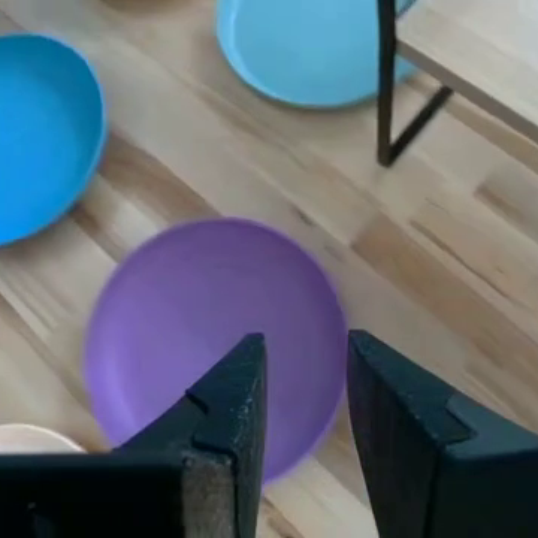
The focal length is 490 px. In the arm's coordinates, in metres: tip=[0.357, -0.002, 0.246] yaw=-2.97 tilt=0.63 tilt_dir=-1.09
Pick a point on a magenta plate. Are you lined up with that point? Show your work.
Magenta plate: at (220, 281)
Spot straight below the gripper: (353, 377)
Gap right in the picture ≈ -0.099 m
Gap up in the picture ≈ 0.073 m
Picture right, in the arm's axes = (cos(yaw), sin(yaw)) = (cos(-2.97), sin(-2.97)) = (-0.985, -0.171)
Picture up, in the arm's axes = (-sin(yaw), cos(yaw)) = (0.171, -0.985)
Move = gap right × picture right + gap up × picture up = -0.099 × (-0.985, -0.171) + 0.073 × (0.171, -0.985) = (0.110, -0.055) m
New position = tip + move = (0.357, -0.002) + (0.110, -0.055) = (0.467, -0.057) m
Length of the move = √(0.110² + (-0.055)²) = 0.123 m
Lined up (within 0.02 m)? 0.123 ≥ 0.02, so no
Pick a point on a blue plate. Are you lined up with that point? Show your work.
Blue plate: at (2, 141)
Spot straight below the gripper: (353, 377)
Gap right in the picture ≈ -0.309 m
Gap up in the picture ≈ 0.211 m
Picture right, in the arm's axes = (cos(yaw), sin(yaw)) = (cos(-2.97), sin(-2.97)) = (-0.985, -0.171)
Picture up, in the arm's axes = (-sin(yaw), cos(yaw)) = (0.171, -0.985)
Move = gap right × picture right + gap up × picture up = -0.309 × (-0.985, -0.171) + 0.211 × (0.171, -0.985) = (0.340, -0.155) m
New position = tip + move = (0.357, -0.002) + (0.340, -0.155) = (0.697, -0.157) m
Length of the move = √(0.340² + (-0.155)²) = 0.374 m
Lined up (within 0.02 m)? 0.374 ≥ 0.02, so no
